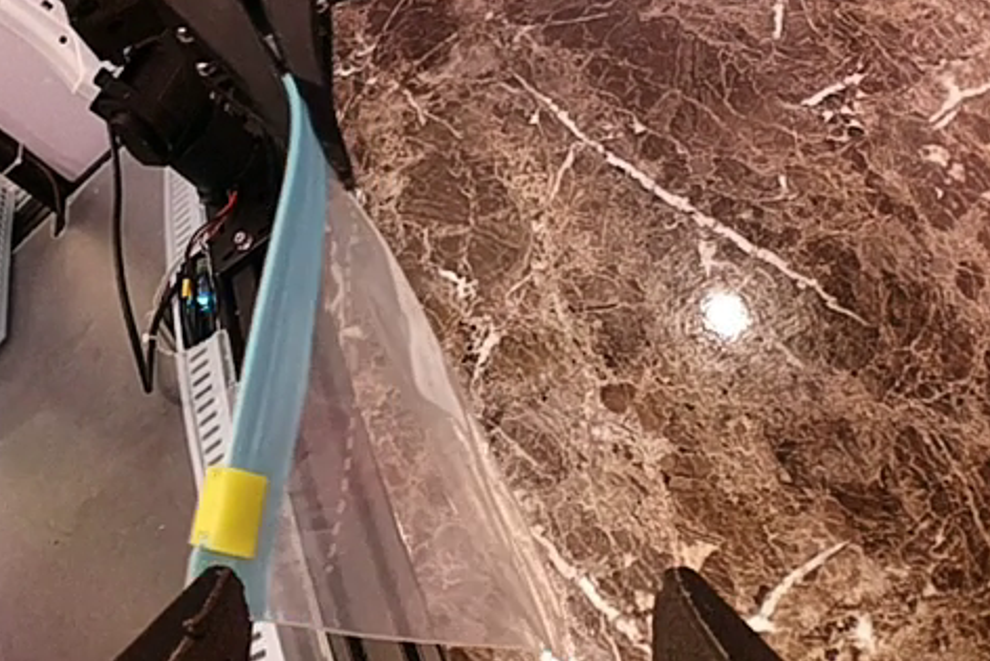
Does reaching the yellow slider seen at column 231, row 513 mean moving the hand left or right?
left
